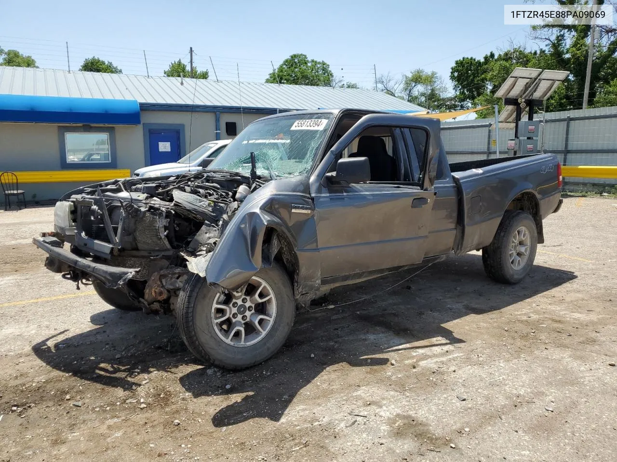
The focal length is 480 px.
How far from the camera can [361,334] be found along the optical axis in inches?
175

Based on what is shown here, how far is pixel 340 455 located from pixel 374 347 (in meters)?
1.54

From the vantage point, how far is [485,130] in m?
19.3

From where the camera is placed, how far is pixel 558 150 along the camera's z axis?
54.9 ft

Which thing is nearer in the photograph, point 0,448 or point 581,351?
point 0,448

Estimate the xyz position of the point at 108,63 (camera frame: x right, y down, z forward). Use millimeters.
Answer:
(-27171, -22845, 65500)

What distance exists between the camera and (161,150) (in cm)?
1850

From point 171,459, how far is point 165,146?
1719 cm

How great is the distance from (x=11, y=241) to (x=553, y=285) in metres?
9.24

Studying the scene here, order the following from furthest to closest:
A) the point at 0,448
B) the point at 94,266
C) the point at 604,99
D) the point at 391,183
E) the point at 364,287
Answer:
the point at 604,99 → the point at 364,287 → the point at 391,183 → the point at 94,266 → the point at 0,448

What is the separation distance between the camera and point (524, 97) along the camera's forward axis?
582 inches

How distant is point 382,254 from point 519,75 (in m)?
12.0

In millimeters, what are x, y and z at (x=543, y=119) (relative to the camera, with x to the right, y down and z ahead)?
(7821, -3721, 16062)

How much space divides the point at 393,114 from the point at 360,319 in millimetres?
2066

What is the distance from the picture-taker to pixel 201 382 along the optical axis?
139 inches

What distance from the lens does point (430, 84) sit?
195 ft

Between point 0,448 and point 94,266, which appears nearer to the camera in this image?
point 0,448

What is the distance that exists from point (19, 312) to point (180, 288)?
268cm

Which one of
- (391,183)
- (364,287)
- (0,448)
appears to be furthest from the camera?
(364,287)

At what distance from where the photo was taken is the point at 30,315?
505 cm

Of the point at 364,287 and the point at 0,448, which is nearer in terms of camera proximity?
the point at 0,448

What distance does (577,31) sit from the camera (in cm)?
3347

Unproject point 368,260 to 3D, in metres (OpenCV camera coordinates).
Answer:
(0.55, 0.27, 4.36)
